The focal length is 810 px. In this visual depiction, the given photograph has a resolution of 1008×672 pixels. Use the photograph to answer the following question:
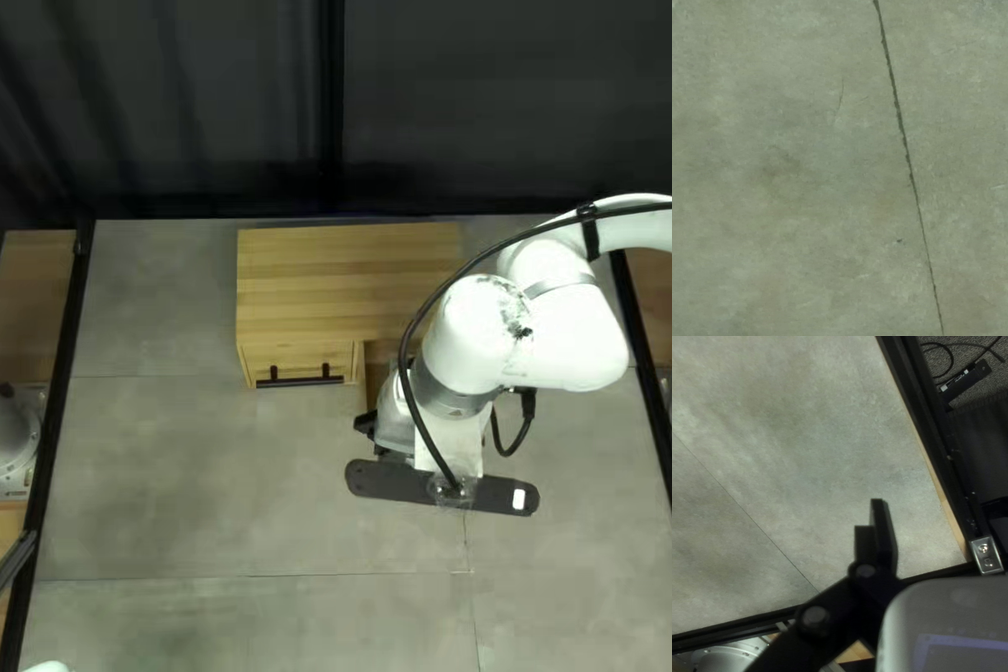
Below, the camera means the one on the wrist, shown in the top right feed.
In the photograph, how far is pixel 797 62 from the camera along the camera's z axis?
1.204 ft

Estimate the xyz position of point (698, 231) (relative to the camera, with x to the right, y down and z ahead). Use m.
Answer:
(-0.062, 0.030, 0.396)

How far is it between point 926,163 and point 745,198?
82mm

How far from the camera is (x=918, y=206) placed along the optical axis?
1.244ft

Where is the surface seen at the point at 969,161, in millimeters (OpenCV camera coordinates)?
(58, -4, 370)

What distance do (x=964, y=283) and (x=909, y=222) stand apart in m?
0.041

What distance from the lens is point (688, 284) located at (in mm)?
405

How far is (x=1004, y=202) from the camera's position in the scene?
1.226 feet

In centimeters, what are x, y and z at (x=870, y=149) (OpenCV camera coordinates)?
(1.4, -0.8, 37.4)

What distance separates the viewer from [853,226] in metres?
0.386

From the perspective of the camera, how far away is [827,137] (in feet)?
1.231

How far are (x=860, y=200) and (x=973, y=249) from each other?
5.7 centimetres

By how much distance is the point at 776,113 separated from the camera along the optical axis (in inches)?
14.75

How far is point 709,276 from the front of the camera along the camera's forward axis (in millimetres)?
402

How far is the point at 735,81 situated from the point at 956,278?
5.20 inches

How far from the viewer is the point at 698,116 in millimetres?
379
